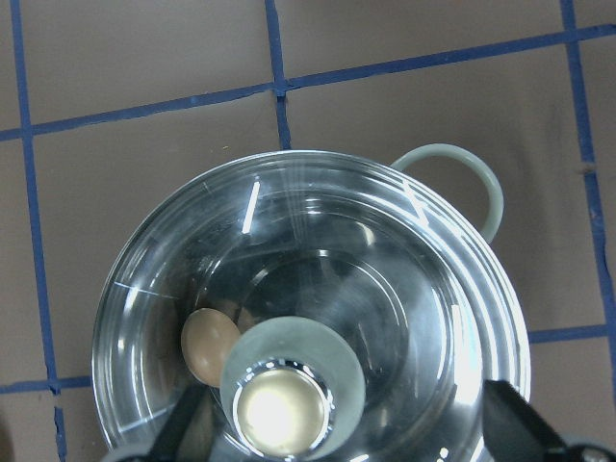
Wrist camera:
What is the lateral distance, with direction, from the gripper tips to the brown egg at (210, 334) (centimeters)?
Left 8.4 centimetres
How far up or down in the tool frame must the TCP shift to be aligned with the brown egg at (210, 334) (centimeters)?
Down 3.0 centimetres
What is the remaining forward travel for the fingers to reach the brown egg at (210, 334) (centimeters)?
15.8 centimetres
